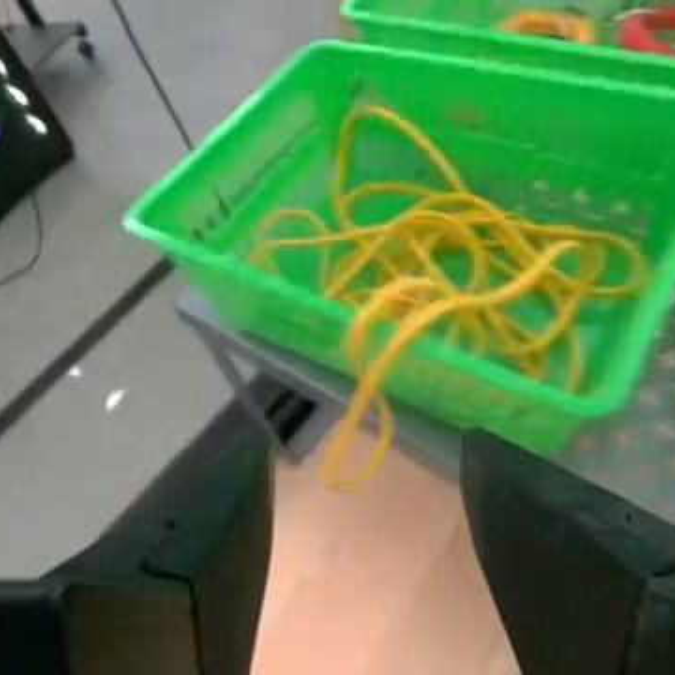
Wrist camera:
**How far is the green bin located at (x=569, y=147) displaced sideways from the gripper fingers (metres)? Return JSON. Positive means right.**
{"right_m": 0.073}

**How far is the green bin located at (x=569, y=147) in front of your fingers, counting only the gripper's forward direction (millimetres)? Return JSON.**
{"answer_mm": 111}

